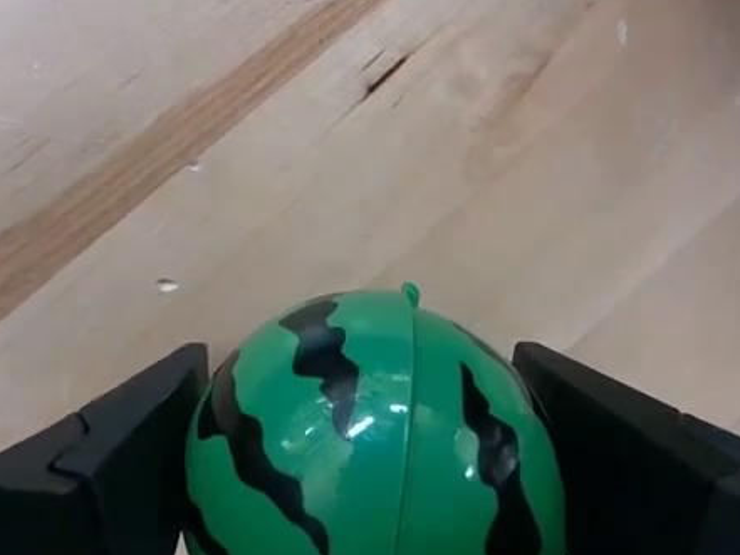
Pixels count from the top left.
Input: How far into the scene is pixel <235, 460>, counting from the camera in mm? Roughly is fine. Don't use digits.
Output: Seventy-one millimetres.
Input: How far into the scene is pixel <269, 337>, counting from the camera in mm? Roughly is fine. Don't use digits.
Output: Eighty-two millimetres.
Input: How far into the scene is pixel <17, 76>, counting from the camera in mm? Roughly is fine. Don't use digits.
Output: Ninety-eight millimetres.
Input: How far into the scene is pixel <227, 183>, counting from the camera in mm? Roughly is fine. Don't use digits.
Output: One hundred ten millimetres.
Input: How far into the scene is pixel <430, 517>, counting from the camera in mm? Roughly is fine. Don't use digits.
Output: Sixty-nine millimetres.
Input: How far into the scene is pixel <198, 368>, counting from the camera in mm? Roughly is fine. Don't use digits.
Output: Ninety-five millimetres.
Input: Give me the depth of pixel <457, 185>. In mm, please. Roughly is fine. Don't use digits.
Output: One hundred twenty-three millimetres.
